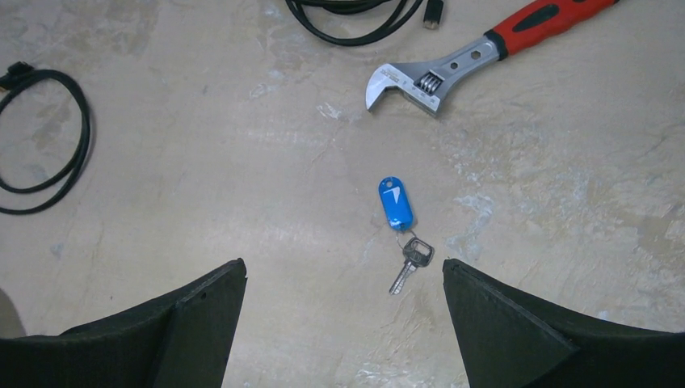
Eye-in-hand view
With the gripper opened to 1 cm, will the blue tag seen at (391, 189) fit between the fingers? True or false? false
